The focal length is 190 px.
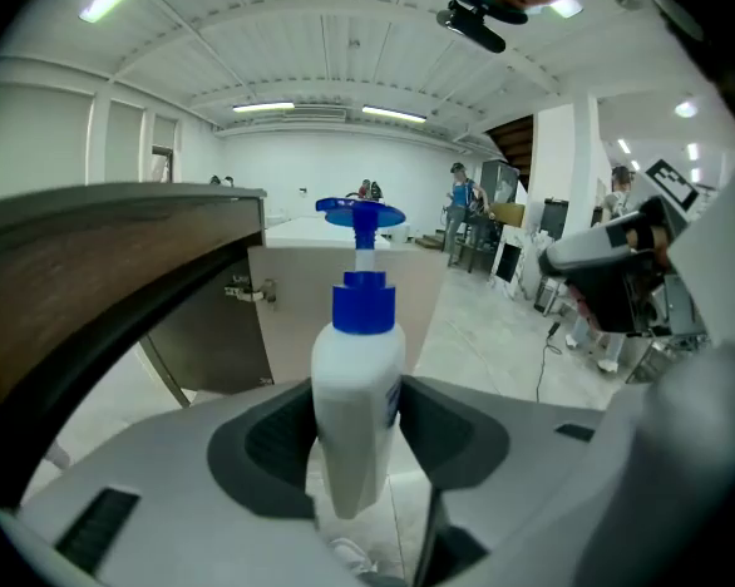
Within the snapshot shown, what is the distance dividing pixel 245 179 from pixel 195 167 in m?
1.279

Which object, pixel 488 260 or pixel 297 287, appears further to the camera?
pixel 488 260

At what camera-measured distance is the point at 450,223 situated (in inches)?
115.91

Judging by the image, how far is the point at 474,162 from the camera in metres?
4.195

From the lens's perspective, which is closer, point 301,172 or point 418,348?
point 418,348

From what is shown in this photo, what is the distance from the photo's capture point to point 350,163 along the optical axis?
398.0cm

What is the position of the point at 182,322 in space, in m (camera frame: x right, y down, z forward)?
(-0.420, 0.072, 0.322)

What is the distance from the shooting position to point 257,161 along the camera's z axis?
361.9cm

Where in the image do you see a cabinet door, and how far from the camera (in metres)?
(217, 339), 0.355 metres

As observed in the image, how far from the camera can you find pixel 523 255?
5.889 feet

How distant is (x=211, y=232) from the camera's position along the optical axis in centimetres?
14.5

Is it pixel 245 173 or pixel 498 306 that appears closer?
pixel 498 306

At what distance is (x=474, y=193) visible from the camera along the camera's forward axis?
8.682 ft

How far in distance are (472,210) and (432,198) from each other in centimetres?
215.9

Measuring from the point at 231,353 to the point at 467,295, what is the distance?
2.131 meters

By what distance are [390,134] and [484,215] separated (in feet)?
9.493

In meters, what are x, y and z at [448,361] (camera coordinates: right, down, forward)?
(0.477, 0.403, 1.048)

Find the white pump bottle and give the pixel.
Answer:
(356,401)

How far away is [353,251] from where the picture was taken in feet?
0.994
